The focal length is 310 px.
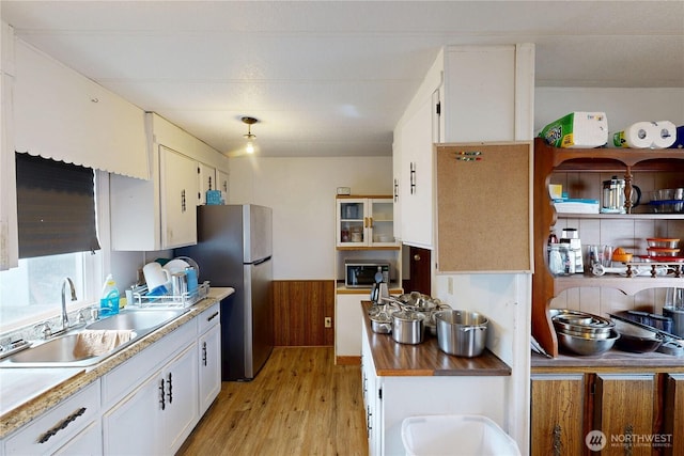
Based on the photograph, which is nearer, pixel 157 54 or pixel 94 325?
pixel 157 54

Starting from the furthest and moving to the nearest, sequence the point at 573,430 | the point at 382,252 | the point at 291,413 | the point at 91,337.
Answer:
the point at 382,252 > the point at 291,413 > the point at 91,337 > the point at 573,430

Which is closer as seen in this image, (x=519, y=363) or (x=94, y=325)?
(x=519, y=363)

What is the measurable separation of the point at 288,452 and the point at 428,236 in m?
1.74

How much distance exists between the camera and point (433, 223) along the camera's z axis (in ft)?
4.89

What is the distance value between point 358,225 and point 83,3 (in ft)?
9.04

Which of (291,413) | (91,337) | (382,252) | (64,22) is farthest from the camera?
(382,252)

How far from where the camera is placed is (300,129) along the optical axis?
8.98 ft

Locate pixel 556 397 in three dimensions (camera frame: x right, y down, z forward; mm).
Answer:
(1024, 812, 1473)

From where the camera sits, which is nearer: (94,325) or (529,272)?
(529,272)

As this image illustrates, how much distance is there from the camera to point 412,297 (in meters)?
2.37

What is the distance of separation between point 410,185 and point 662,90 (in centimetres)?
158

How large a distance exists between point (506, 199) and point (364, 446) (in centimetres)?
190

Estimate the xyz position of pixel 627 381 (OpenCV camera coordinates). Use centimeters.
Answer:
(136, 73, 147)

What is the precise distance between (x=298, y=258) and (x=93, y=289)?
6.79 ft

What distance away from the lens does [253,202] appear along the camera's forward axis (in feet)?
12.8

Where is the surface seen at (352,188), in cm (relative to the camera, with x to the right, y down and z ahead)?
(13, -50, 388)

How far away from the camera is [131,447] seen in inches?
61.4

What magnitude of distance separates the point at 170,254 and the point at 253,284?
86cm

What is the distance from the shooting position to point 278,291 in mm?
3807

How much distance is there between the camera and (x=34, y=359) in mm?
1515

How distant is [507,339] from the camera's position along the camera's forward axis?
1521 mm

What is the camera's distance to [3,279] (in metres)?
1.64
